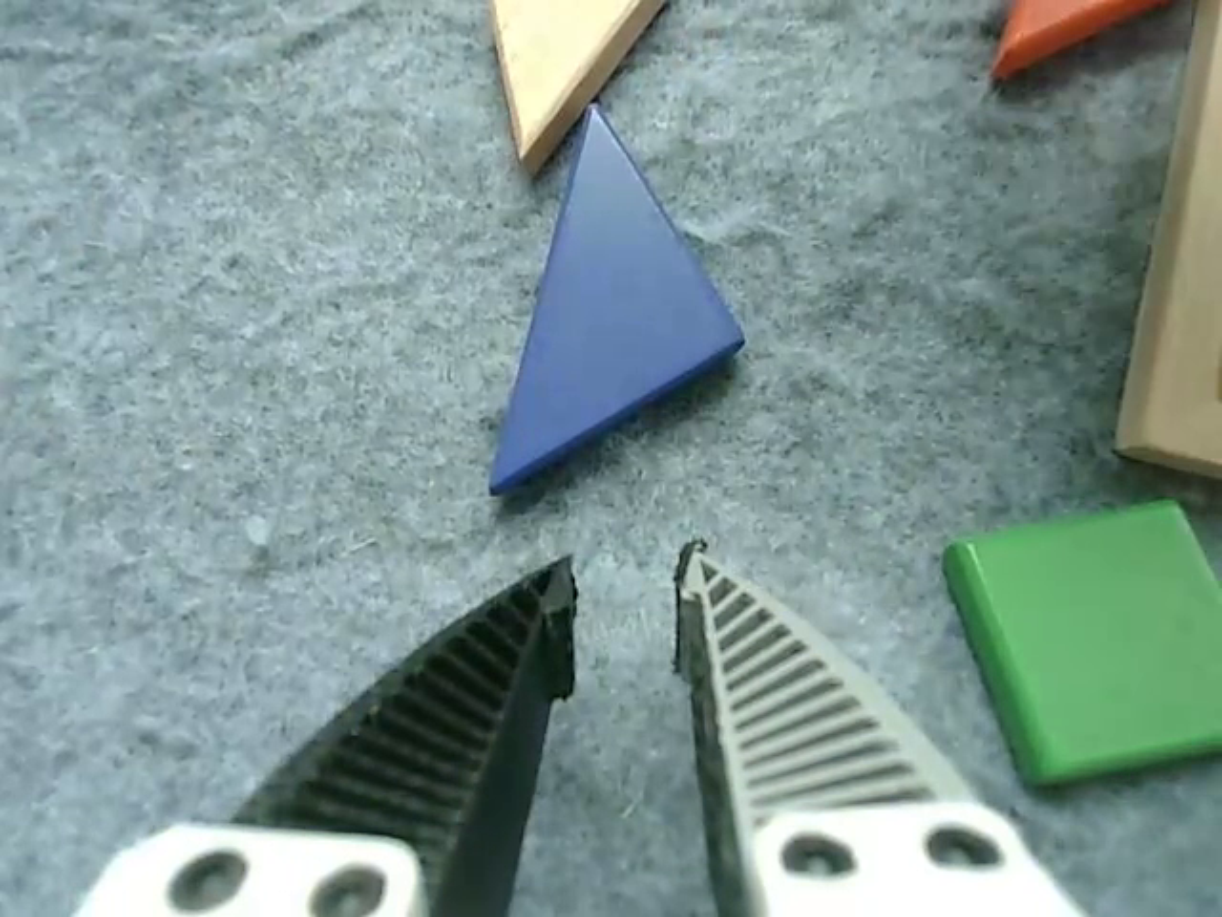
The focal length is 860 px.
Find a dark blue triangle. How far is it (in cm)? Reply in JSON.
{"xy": [631, 323], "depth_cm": 13.7}
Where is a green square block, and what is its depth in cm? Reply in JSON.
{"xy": [1093, 612], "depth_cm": 12.5}
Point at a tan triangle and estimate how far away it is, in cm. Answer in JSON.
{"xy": [562, 48], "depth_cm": 14.4}
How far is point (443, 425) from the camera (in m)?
0.14
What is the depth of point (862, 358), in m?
0.14
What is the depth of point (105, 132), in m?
0.16
